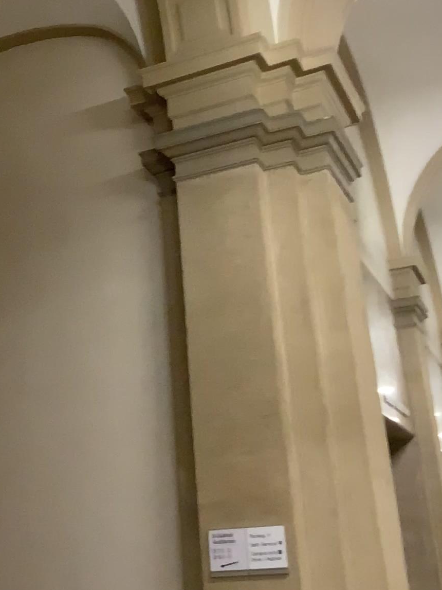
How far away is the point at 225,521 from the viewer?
14.9ft

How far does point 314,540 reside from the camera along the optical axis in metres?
4.53

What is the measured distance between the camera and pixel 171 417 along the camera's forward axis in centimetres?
500

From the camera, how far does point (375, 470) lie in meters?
4.72

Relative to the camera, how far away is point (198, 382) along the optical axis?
189 inches

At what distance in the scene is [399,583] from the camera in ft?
15.0

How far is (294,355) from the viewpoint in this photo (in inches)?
189

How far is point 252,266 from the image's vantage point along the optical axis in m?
4.91

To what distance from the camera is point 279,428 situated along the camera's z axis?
4648mm
